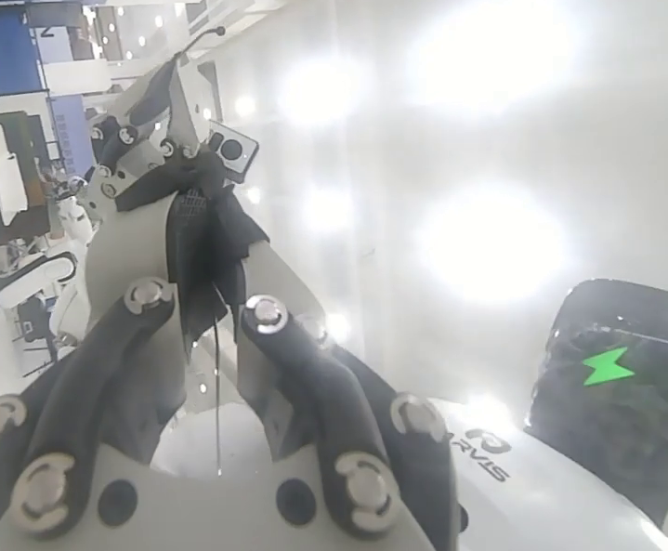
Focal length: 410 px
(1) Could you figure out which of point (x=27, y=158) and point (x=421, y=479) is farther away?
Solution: Point (x=27, y=158).
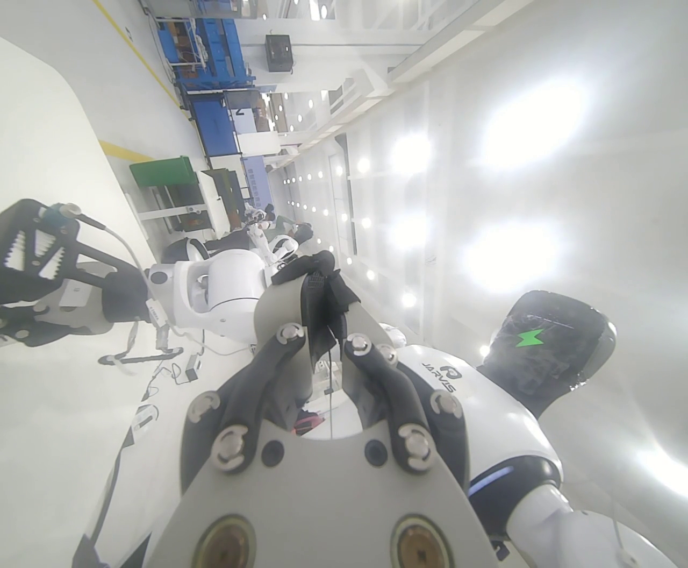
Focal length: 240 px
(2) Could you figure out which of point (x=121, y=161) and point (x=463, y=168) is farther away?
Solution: Point (x=463, y=168).
